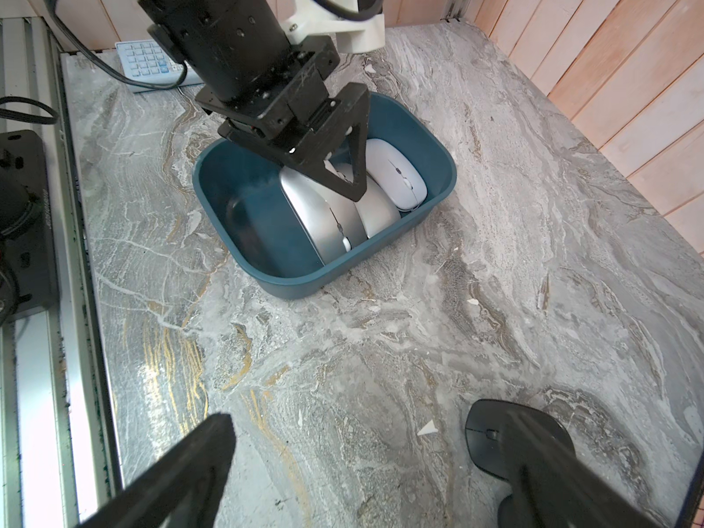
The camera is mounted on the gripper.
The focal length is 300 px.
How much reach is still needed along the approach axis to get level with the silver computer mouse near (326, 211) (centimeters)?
21.7
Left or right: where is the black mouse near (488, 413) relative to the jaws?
right
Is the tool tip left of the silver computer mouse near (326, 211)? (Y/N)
N
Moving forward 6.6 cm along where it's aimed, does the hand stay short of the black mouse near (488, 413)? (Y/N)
Y
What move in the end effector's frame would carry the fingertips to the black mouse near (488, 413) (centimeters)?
10.1 right, 13.9 down, 11.3 forward
